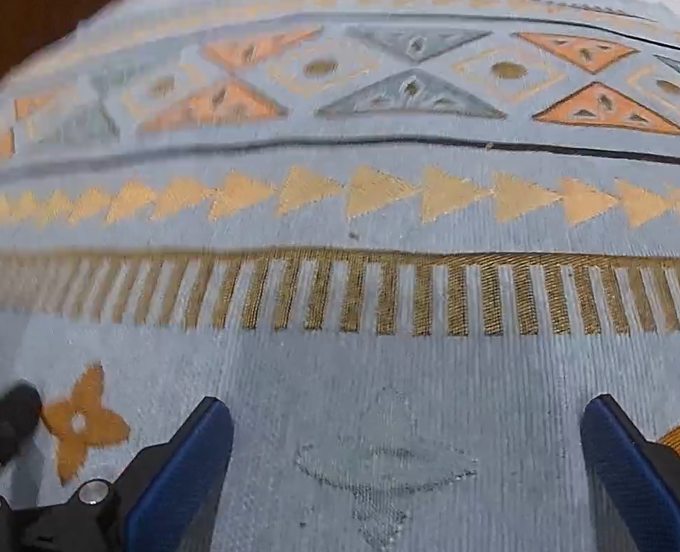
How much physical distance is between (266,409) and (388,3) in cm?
27.0

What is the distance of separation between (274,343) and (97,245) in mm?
96

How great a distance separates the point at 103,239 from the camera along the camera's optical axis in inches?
6.49

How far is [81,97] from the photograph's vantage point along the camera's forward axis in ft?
0.82

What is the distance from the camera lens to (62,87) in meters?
0.27

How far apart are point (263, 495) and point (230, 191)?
0.377ft

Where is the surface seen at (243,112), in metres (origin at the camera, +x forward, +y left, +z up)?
(0.201, 0.049, 0.080)

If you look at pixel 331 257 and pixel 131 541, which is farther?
pixel 331 257

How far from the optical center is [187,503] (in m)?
0.08

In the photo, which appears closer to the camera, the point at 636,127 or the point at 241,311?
the point at 241,311

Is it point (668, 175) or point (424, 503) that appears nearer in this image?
point (424, 503)

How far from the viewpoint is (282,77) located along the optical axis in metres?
0.21

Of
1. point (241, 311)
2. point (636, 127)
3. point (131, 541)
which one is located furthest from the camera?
point (636, 127)

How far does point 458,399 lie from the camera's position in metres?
0.11

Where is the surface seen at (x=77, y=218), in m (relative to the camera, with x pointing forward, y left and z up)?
(0.176, 0.124, 0.027)

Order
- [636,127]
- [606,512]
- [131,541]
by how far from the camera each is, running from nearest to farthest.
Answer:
[131,541], [606,512], [636,127]

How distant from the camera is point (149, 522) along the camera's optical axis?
6.7 centimetres

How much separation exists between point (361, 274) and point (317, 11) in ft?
0.71

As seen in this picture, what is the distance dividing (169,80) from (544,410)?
26.0 centimetres

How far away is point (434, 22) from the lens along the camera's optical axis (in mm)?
236

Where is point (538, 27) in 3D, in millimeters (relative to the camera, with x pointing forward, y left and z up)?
(224, -120, 161)

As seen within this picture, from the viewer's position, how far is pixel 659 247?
0.419ft

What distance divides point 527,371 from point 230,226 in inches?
4.46
